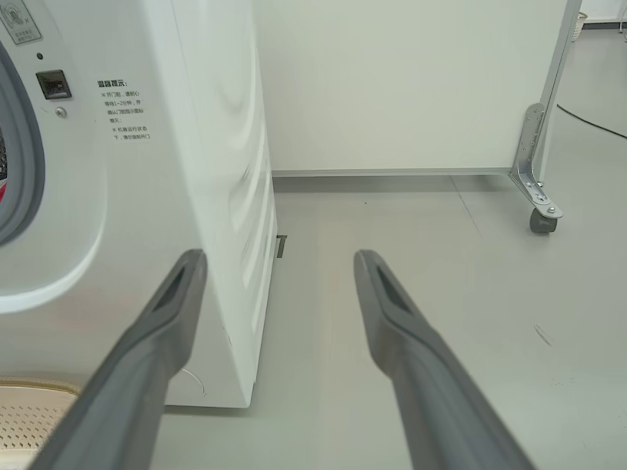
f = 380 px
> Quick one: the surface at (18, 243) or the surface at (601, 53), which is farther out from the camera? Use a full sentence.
Comparing how far the surface at (601, 53) and the surface at (18, 243) are from the camera, the farther is the surface at (601, 53).
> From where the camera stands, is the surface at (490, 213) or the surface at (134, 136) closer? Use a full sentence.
The surface at (490, 213) and the surface at (134, 136) differ in depth, and the closer of them is the surface at (134, 136).
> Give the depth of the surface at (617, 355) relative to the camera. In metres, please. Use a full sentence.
The distance between the camera and the surface at (617, 355) comes out to 0.625 m.
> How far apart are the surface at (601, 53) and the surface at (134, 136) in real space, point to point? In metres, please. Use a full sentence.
The straight-line distance between the surface at (601, 53) and the surface at (134, 136) is 2.594 m.
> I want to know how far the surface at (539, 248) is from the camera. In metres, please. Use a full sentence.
The camera sees the surface at (539, 248) at a depth of 0.848 m.
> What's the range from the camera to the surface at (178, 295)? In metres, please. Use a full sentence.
From the viewpoint of this photo, the surface at (178, 295) is 0.086 m away.
